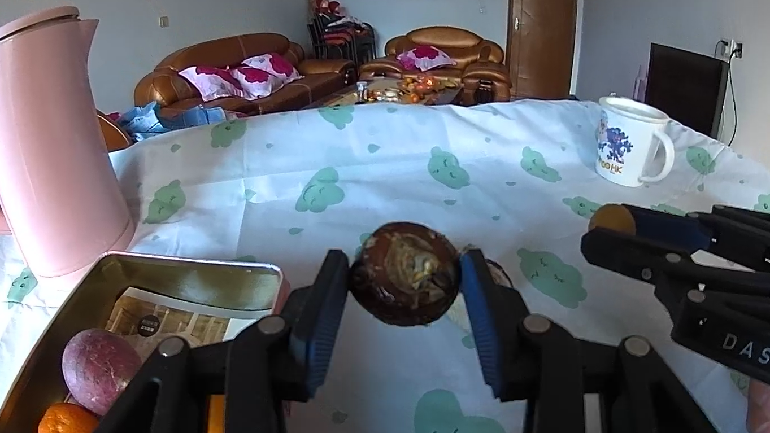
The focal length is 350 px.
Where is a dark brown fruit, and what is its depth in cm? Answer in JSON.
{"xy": [404, 274], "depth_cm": 11.0}
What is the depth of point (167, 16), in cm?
210.3
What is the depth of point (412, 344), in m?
0.19
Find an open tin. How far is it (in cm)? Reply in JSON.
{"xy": [131, 276], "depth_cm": 18.4}
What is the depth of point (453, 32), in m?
3.69
